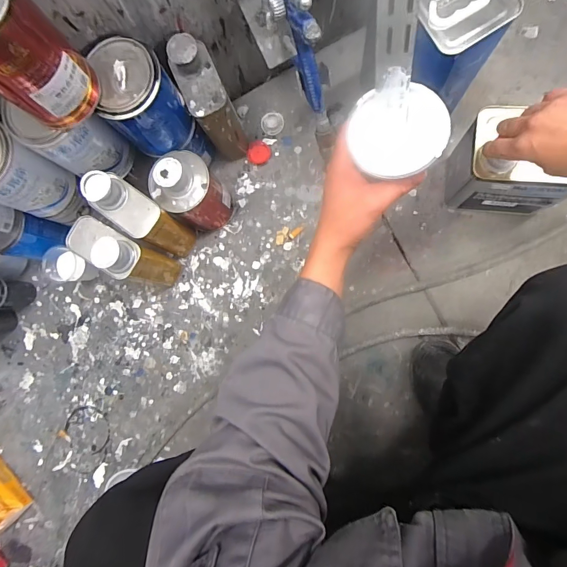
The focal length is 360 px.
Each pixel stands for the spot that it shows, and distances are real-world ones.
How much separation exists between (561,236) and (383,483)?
0.540 meters

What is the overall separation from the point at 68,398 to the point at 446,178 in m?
0.861

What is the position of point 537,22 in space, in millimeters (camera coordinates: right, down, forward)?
(478, -491, 686)

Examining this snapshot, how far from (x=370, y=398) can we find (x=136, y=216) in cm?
50.9

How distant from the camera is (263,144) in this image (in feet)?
2.344

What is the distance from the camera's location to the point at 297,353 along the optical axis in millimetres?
353

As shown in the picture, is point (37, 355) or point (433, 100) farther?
point (37, 355)

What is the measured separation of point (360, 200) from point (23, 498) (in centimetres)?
87.0

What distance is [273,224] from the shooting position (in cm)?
70.9

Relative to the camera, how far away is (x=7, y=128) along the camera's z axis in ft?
1.609

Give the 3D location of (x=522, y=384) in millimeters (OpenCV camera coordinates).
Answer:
(192, 81, 292)

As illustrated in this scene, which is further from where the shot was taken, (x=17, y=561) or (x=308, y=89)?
(x=17, y=561)

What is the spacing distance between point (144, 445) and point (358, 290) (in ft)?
1.689

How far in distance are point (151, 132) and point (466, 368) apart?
521 millimetres

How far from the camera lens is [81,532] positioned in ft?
1.062

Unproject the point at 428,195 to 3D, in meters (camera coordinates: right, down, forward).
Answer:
(0.271, -0.165, 0.681)

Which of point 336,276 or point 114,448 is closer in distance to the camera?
point 336,276

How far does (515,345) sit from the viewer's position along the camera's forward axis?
0.970 feet

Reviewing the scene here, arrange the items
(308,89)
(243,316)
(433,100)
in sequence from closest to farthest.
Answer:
(433,100)
(308,89)
(243,316)

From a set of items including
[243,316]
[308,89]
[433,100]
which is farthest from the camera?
[243,316]

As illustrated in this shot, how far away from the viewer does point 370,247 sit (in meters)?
0.683

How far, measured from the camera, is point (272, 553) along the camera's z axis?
25.8 centimetres

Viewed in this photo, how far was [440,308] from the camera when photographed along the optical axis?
2.188 ft
